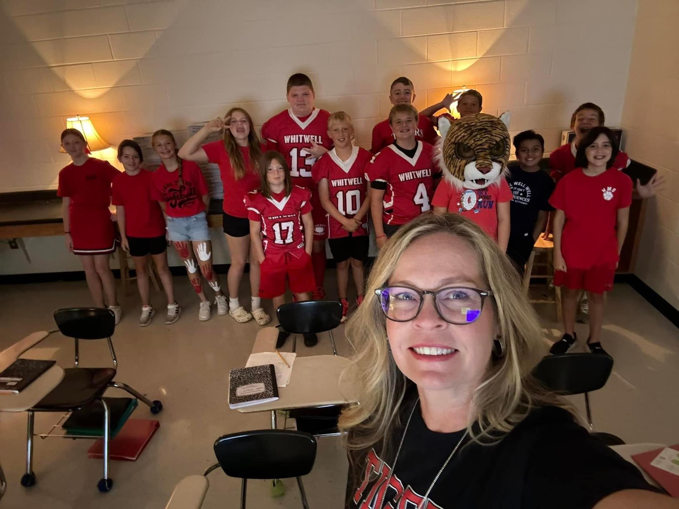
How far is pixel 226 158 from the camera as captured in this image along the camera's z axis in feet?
10.5

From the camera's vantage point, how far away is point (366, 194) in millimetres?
3193

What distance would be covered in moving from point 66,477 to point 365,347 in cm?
193

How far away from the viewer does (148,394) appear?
2785 mm

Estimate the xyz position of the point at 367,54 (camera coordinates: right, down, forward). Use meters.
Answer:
(0.23, -1.63, 3.61)

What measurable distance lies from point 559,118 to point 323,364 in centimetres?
306

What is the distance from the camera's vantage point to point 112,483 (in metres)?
2.15

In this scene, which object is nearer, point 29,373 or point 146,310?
point 29,373

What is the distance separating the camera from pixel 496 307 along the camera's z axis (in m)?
0.99

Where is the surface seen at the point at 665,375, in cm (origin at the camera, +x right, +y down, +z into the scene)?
(191, 71, 260)

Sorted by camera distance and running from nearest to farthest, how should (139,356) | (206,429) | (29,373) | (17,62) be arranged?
1. (29,373)
2. (206,429)
3. (139,356)
4. (17,62)

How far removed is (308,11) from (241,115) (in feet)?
3.85

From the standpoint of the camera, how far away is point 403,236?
107 cm

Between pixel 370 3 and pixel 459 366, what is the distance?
3.36 metres

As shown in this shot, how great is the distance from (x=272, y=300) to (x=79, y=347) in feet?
4.89

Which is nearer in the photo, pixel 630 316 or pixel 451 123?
pixel 451 123

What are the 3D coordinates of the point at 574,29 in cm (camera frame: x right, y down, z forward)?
(184, -176, 347)

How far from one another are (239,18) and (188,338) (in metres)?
2.57

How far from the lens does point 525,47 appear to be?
139 inches

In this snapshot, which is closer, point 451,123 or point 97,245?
point 451,123

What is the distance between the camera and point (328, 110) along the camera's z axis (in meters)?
3.78

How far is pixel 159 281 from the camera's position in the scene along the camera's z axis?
13.8 feet

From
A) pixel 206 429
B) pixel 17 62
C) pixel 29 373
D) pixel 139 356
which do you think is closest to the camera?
pixel 29 373
